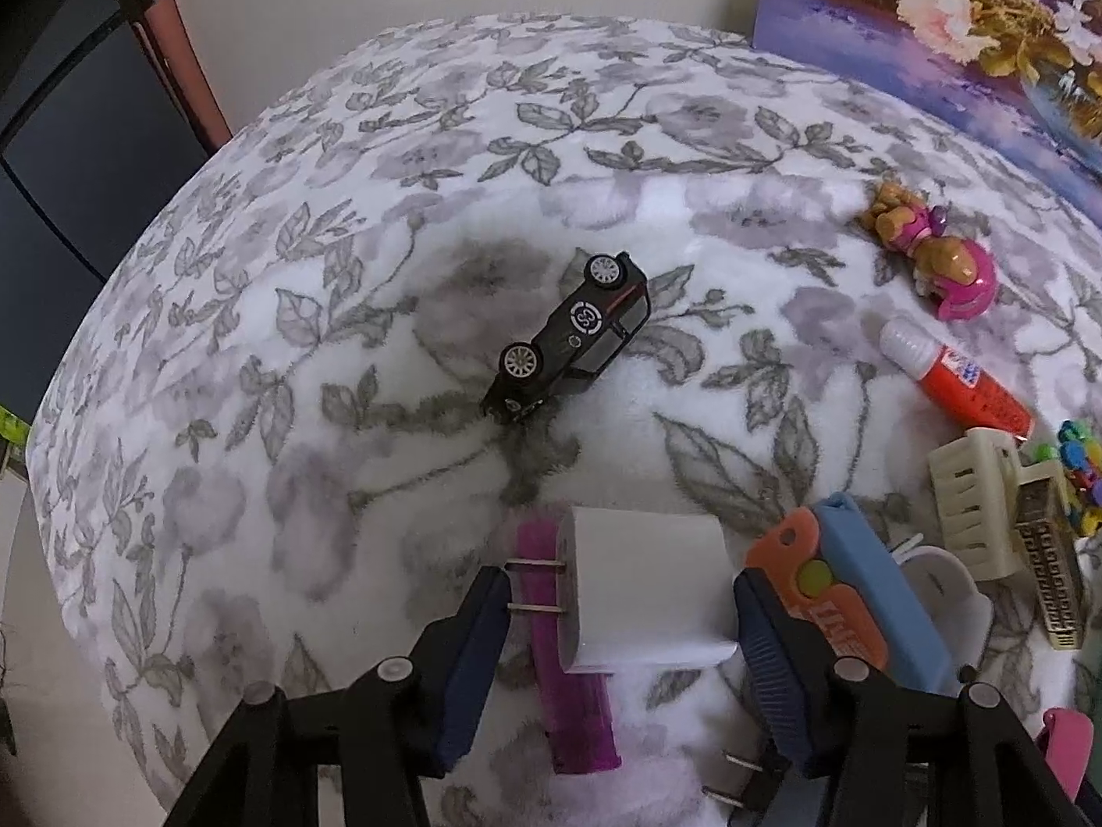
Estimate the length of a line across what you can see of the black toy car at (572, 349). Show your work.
Actual size ~ 2.3 cm
Edges: (546, 324), (599, 374)
Size in the image = sqrt((599 - 546)**2 + (374 - 324)**2) = 73 px
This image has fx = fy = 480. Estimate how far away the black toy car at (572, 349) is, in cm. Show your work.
Depth = focal length * actual size / size in the image = 480 * 2.3 / 73 = 15.1 cm
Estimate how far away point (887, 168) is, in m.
0.220
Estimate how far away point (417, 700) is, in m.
0.071
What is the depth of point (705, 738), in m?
0.127
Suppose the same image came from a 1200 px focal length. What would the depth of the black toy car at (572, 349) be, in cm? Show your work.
Depth = focal length * actual size / size in the image = 1200 * 2.3 / 73 = 37.8 cm
